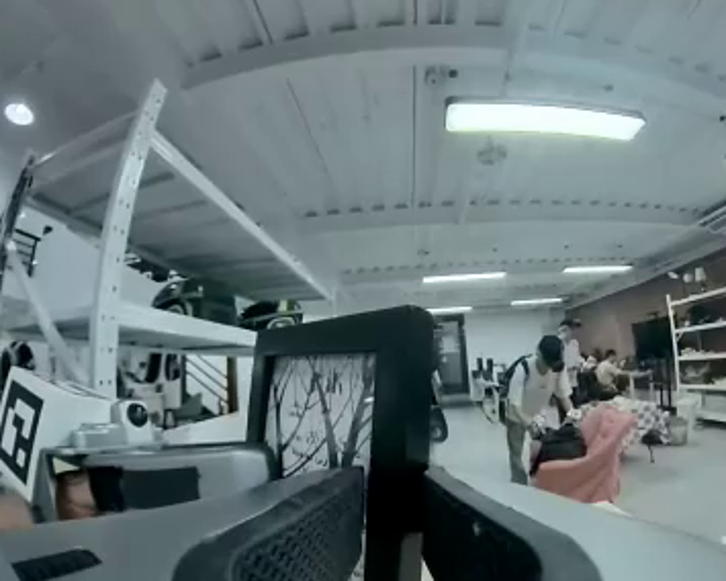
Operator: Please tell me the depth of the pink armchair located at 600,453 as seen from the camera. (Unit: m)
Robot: 1.421 meters.
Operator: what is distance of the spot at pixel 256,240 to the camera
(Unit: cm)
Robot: 128.9 centimeters.
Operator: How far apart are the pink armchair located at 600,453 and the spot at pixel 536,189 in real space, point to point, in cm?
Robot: 245.5 centimeters.
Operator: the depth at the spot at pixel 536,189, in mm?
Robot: 2782 millimeters.
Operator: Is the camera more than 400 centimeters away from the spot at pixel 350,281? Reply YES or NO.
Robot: YES.
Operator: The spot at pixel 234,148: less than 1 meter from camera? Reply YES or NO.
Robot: NO.
